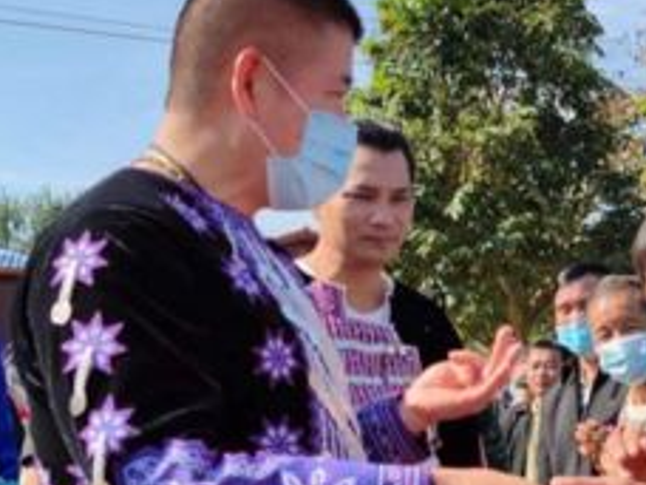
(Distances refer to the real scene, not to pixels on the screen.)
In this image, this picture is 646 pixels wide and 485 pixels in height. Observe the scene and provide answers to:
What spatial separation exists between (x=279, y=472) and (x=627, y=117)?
1379cm

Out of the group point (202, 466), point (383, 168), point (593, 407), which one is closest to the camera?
point (202, 466)

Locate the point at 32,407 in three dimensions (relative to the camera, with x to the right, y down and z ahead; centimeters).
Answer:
(-50, 29, 226)

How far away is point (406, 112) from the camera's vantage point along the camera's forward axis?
824 inches

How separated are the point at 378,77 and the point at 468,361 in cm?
1902

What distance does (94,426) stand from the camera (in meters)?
1.91

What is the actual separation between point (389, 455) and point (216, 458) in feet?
3.29

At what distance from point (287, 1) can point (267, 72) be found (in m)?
0.14

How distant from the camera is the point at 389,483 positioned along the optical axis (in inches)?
71.7

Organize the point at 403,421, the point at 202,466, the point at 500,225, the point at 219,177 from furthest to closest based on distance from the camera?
the point at 500,225
the point at 403,421
the point at 219,177
the point at 202,466

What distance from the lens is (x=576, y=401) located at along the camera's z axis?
6617mm

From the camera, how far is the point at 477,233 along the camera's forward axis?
64.7ft

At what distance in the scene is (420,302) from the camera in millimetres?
4239

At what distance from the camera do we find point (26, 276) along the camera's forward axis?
2181 mm

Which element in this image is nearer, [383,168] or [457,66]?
[383,168]

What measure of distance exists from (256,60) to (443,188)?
17966 mm

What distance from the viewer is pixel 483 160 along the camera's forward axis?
19948 mm

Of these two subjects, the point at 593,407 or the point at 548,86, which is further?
the point at 548,86

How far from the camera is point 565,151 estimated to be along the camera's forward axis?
2074cm

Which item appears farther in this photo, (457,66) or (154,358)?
(457,66)

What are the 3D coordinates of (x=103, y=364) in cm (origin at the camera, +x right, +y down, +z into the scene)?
(-33, 18, 193)

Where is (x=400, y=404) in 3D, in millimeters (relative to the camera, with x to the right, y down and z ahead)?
(172, 355, 2785)

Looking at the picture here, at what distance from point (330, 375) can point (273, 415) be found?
0.23 metres
